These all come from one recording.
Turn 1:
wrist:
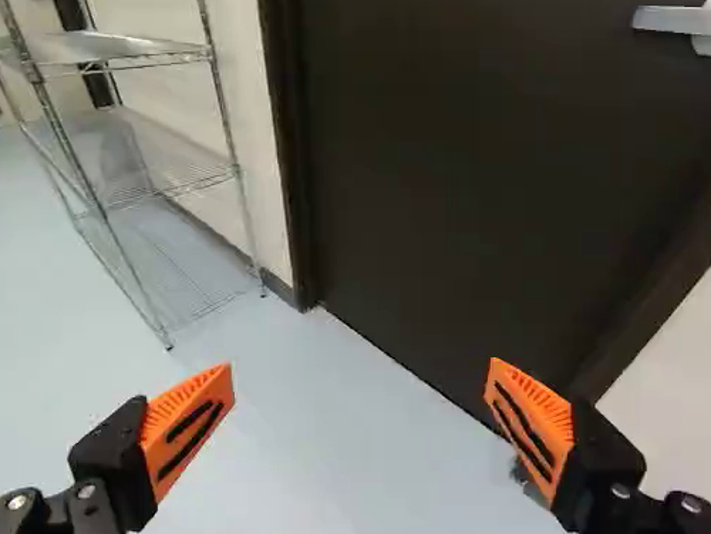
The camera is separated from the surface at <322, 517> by 73 cm.
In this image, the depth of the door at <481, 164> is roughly 65 cm.
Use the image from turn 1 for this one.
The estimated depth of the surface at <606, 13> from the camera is 45 cm.
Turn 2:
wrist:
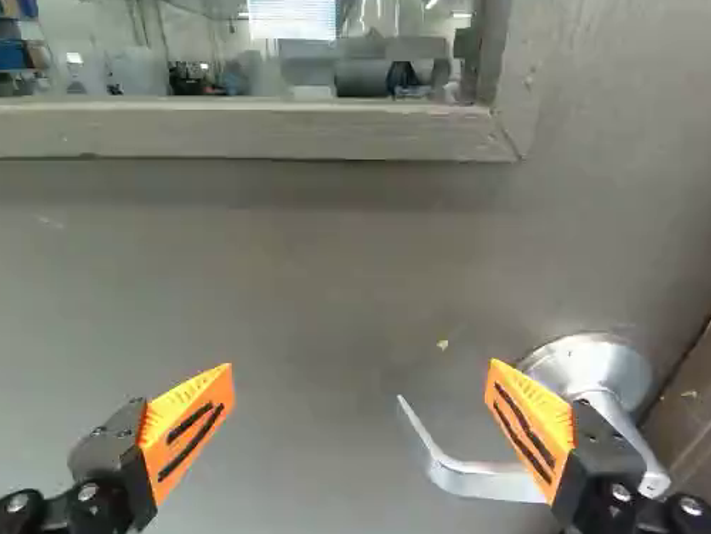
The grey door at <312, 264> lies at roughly 19 cm from the camera.
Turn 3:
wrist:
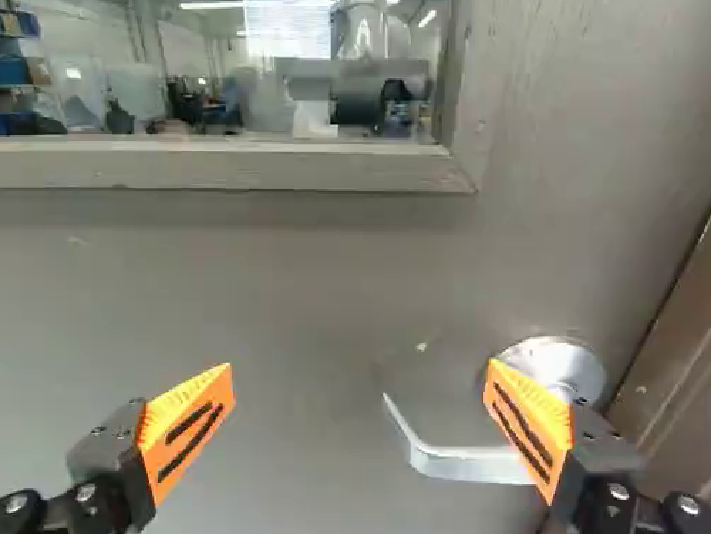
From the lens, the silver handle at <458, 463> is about 18 cm away.
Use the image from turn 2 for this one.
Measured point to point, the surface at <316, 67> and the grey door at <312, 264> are 9 cm apart.
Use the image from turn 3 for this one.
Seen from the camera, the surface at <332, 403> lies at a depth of 25 cm.
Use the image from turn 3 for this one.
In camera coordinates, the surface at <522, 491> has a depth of 29 cm.
